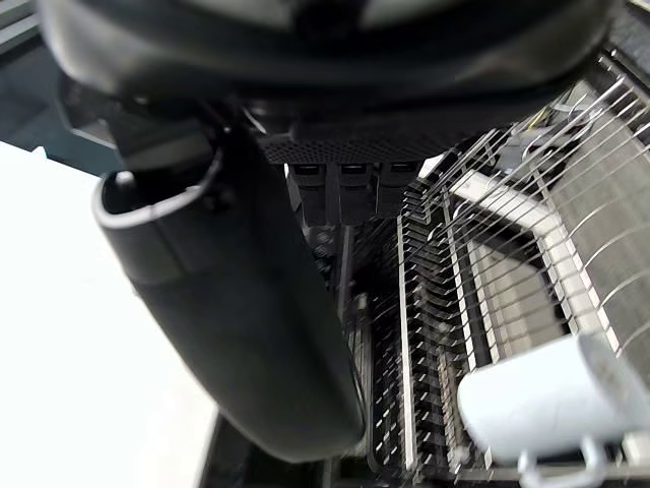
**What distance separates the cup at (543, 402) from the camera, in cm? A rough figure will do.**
22 centimetres.

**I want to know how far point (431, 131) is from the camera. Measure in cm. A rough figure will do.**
6 centimetres.

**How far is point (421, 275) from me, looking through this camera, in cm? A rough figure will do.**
47 centimetres.

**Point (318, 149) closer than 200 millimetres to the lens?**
Yes.

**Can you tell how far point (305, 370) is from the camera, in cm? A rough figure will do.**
7 centimetres.

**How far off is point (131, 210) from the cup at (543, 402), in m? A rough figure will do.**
0.27 metres.

